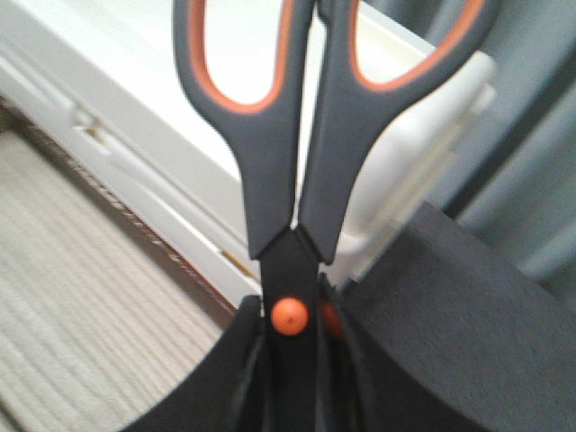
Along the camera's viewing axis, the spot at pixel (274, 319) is 11.5 centimeters out.
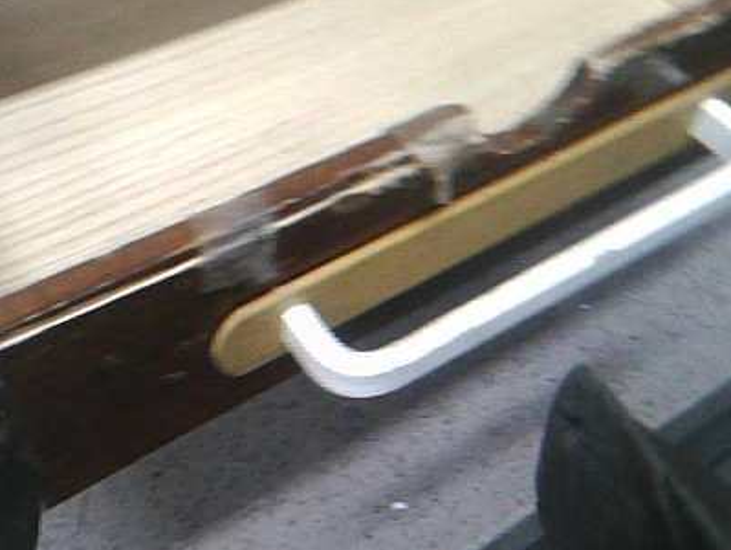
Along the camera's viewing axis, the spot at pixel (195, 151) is 32.6 centimeters out.
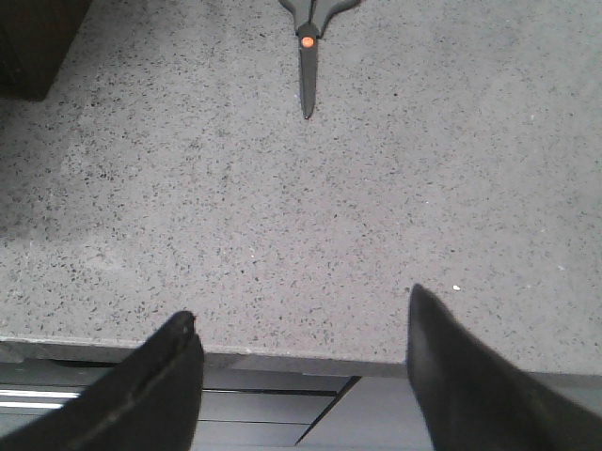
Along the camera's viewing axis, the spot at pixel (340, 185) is 32.7 centimeters out.
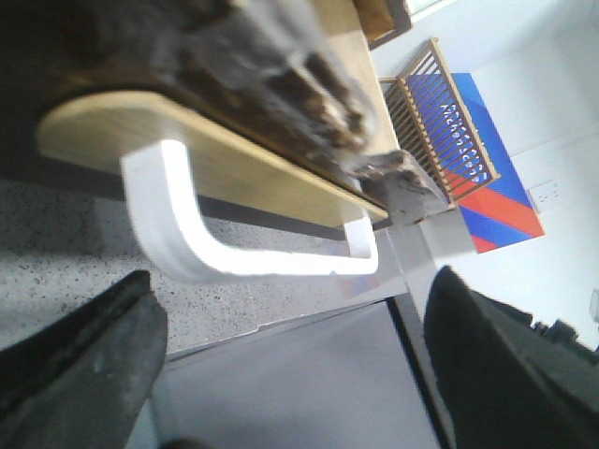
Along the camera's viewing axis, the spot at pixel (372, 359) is 61.3 centimeters out.
